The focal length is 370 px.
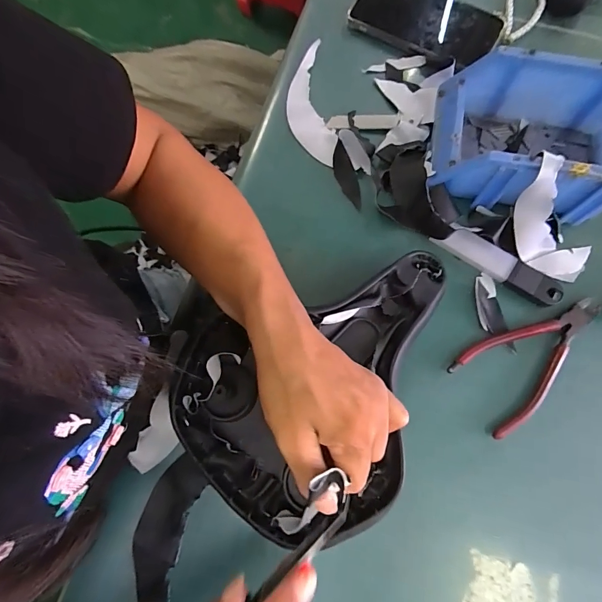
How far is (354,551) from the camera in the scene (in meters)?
0.299

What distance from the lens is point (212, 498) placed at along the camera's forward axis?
0.329 meters

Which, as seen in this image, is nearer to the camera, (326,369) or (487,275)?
(326,369)

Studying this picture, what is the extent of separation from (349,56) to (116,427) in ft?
1.450

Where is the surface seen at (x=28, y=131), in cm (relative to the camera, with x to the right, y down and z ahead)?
(-17.1, -10.7, 24.4)

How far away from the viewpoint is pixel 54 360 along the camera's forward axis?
0.556 feet

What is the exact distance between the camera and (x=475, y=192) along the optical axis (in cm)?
34.4

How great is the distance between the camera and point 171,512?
30.8 centimetres

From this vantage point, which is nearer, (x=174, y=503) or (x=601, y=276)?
(x=174, y=503)

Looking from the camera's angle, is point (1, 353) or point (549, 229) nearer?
point (1, 353)

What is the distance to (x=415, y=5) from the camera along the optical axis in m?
0.430

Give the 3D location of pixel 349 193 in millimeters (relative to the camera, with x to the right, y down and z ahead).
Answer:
(51, -110, 380)

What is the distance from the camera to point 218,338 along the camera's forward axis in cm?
27.9

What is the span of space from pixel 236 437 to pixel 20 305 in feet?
0.596

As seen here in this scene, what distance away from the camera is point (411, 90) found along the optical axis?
409mm

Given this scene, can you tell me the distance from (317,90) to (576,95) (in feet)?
0.848

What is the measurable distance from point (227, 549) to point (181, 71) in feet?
3.112

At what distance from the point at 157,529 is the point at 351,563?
0.160 m

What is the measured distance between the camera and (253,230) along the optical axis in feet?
0.879

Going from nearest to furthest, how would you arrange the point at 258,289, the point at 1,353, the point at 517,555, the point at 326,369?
the point at 1,353 < the point at 326,369 < the point at 258,289 < the point at 517,555

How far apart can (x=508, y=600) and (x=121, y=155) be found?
437 millimetres

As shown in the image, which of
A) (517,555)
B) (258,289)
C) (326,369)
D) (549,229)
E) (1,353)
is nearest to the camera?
(1,353)

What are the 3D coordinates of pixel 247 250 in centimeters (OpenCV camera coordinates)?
(-3.5, -3.3, 25.0)
